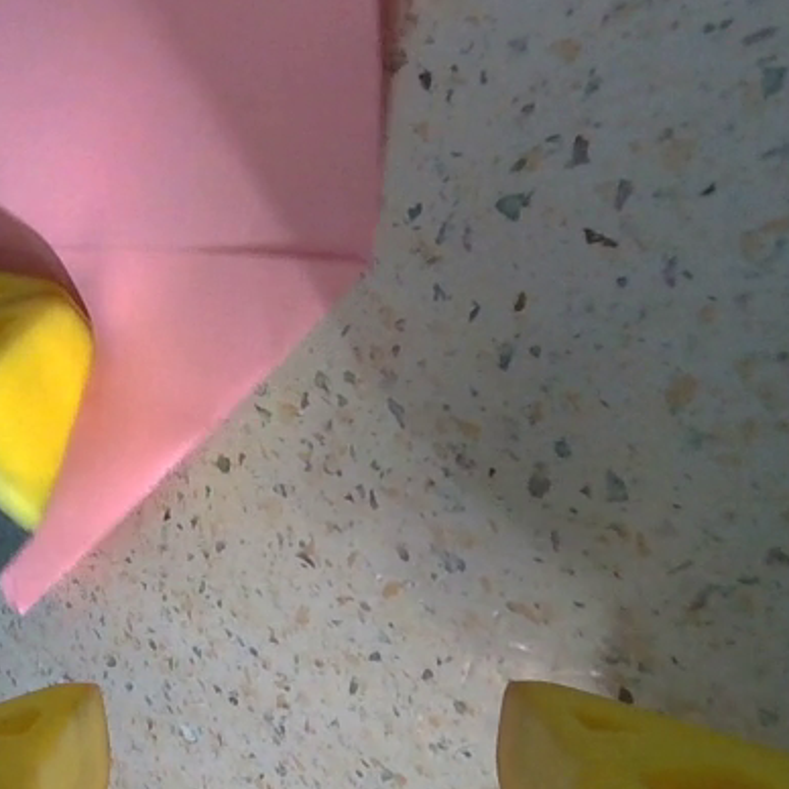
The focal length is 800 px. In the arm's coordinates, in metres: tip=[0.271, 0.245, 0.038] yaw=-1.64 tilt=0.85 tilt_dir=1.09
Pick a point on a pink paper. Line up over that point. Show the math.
Pink paper: at (153, 102)
Going straight down, the gripper lands at: (453, 645)
Offset right in the picture ≈ -0.051 m
Offset up in the picture ≈ 0.082 m
Picture right, in the arm's axes = (cos(yaw), sin(yaw)) = (cos(-1.64), sin(-1.64)) = (-0.069, -0.998)
Picture up, in the arm's axes = (-sin(yaw), cos(yaw)) = (0.998, -0.069)
Move = offset right × picture right + offset up × picture up = -0.051 × (-0.069, -0.998) + 0.082 × (0.998, -0.069) = (0.085, 0.045) m
New position = tip + move = (0.271, 0.245) + (0.085, 0.045) = (0.356, 0.290) m
Distance to move = √(0.085² + 0.045²) = 0.096 m
Lined up to begin with (within 0.02 m)? 0.096 ≥ 0.02, so no
